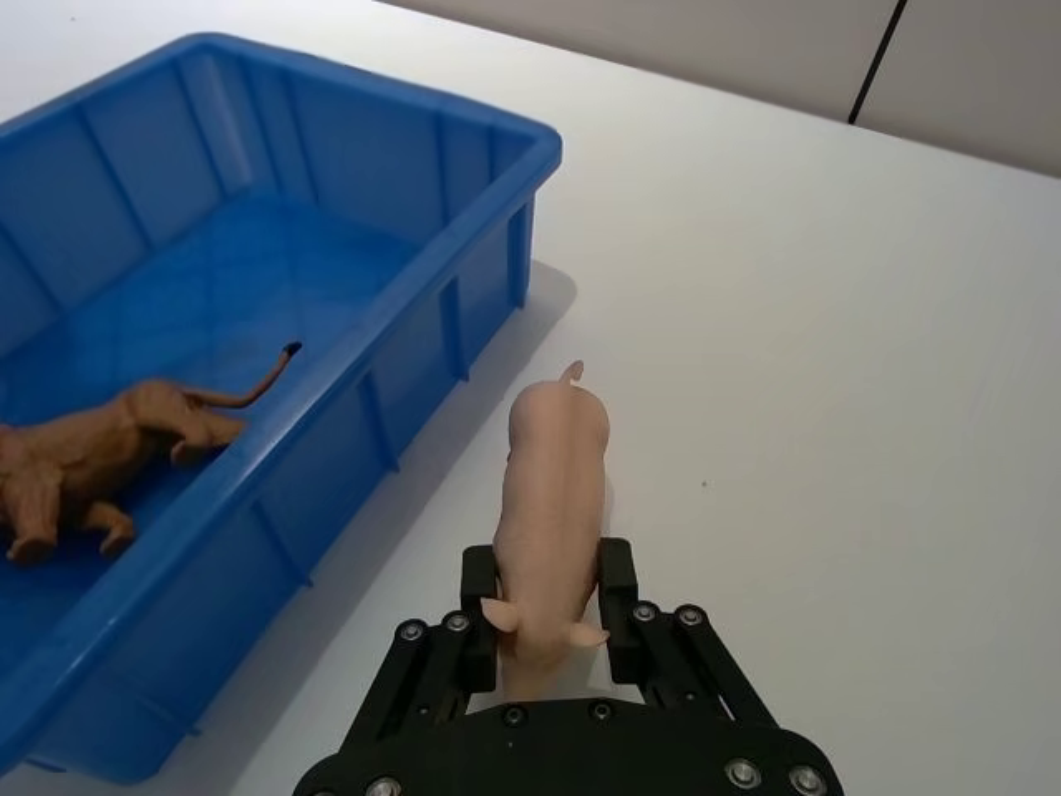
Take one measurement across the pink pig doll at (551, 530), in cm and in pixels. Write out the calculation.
True size: about 2.8 cm
Edge pixels: (497, 530), (603, 531)
Size in the image = sqrt((603 - 497)^2 + (531 - 530)^2) = 106 px
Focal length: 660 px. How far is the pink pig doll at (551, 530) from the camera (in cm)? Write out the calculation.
Depth = focal length * true size / size in the image = 660 * 2.8 / 106 = 17.4 cm
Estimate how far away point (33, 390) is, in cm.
24.1
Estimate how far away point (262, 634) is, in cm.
19.1
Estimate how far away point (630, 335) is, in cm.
27.6
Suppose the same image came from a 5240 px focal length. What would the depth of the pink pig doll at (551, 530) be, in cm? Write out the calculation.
Depth = focal length * true size / size in the image = 5240 * 2.8 / 106 = 138.4 cm
